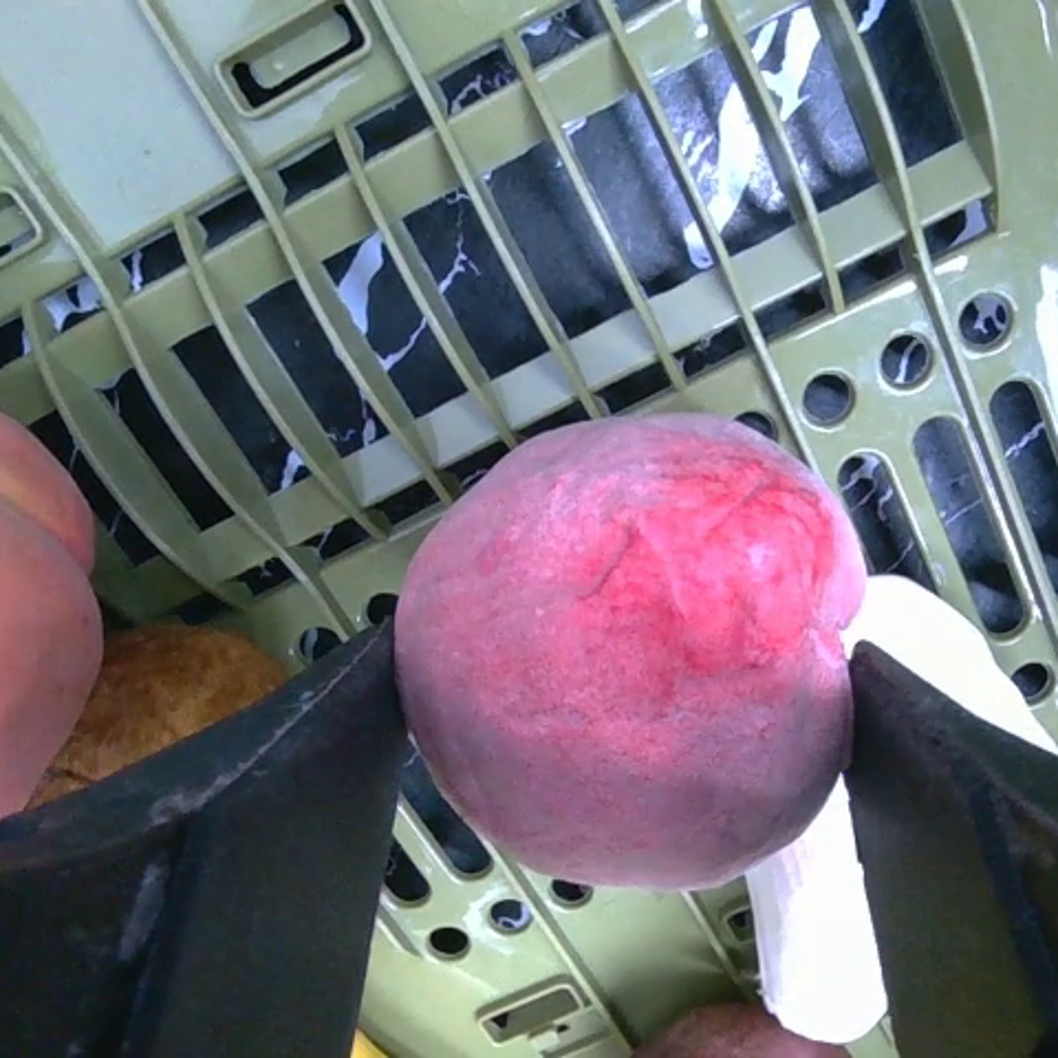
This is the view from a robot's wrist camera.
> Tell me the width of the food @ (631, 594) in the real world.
5.8 centimeters
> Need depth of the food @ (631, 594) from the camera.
11.1 centimeters
